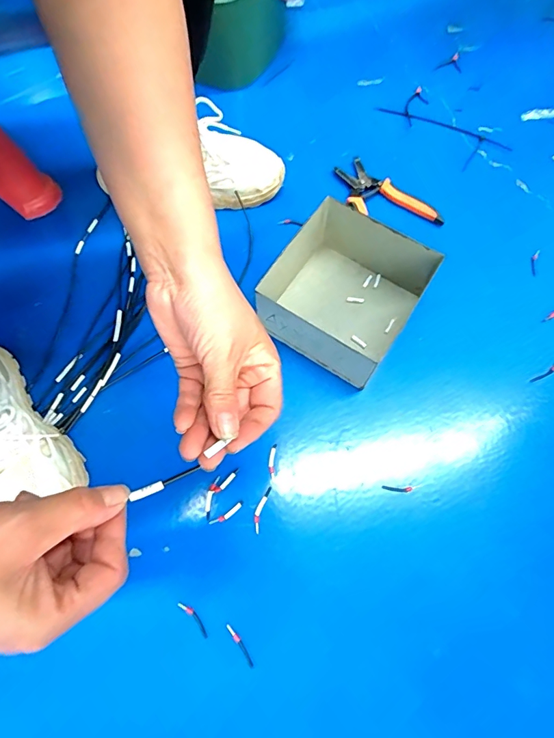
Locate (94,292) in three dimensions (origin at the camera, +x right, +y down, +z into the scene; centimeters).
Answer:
(-23.6, -9.9, 55.1)

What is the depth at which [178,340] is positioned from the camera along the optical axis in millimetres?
305

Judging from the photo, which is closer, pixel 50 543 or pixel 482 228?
pixel 50 543

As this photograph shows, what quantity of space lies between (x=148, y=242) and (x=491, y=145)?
57.6cm

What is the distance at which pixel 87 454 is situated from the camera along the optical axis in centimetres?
48.5

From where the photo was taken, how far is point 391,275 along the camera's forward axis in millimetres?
546

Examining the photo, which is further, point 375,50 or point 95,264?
point 375,50

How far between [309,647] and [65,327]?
46.0 cm

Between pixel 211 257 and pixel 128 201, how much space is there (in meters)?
0.065

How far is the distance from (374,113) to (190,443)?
0.612m

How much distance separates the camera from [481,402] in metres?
0.496

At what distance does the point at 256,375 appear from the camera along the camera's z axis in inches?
12.10

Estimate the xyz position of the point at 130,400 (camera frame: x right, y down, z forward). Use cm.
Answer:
(-17.2, 3.7, 50.3)

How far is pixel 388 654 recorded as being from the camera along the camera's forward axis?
1.377ft

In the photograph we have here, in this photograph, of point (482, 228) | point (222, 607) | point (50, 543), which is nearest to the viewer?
point (50, 543)

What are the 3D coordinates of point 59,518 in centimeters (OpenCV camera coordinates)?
(-11.3, 7.8, 22.1)

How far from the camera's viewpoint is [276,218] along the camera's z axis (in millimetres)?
592

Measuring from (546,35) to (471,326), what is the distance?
0.585 m

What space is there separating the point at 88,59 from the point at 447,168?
0.529 meters

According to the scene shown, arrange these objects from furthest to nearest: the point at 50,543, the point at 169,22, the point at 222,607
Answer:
1. the point at 222,607
2. the point at 169,22
3. the point at 50,543

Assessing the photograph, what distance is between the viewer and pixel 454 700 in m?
0.412

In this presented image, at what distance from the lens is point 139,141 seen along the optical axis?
0.868 feet
